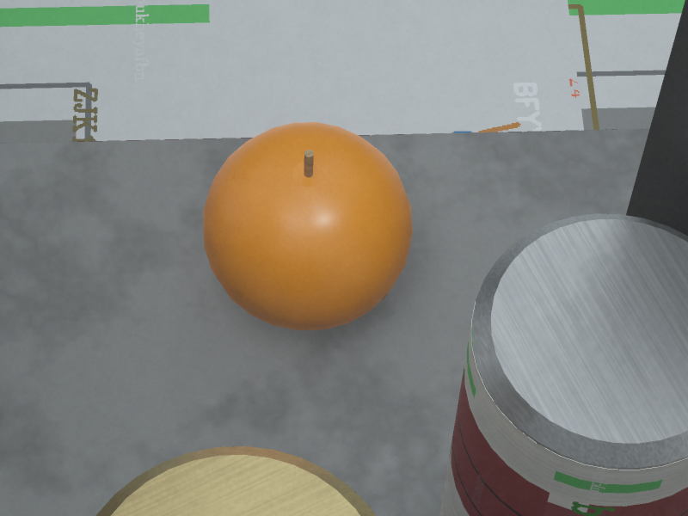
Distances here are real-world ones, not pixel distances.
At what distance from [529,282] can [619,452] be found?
0.046 meters

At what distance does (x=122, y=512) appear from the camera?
1.442 ft

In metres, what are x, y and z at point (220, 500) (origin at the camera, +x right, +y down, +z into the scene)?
(-0.027, 0.054, 0.442)

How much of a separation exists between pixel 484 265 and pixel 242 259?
0.086 meters

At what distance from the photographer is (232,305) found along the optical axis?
0.593 meters

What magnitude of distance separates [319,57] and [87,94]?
75 millimetres

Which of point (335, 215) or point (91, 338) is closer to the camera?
point (335, 215)

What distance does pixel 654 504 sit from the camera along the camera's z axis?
460 mm

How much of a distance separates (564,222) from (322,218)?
0.097 metres

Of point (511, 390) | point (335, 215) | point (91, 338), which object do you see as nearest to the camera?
point (511, 390)

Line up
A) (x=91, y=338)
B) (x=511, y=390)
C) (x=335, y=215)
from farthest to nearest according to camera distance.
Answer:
(x=91, y=338) > (x=335, y=215) > (x=511, y=390)

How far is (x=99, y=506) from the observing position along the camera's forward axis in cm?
55.9

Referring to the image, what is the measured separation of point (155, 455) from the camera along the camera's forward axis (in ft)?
1.862

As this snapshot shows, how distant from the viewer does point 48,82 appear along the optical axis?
0.633m

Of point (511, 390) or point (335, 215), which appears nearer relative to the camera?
point (511, 390)

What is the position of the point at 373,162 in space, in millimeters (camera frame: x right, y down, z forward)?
(8, -27, 561)

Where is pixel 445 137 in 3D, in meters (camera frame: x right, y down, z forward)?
(0.032, -0.038, 0.626)

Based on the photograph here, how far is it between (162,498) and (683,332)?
0.123 metres

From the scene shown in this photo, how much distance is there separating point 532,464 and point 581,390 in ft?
0.070

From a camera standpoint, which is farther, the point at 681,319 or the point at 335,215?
the point at 335,215

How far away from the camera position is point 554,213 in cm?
61.2

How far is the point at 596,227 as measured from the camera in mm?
466

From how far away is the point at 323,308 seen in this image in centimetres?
55.6
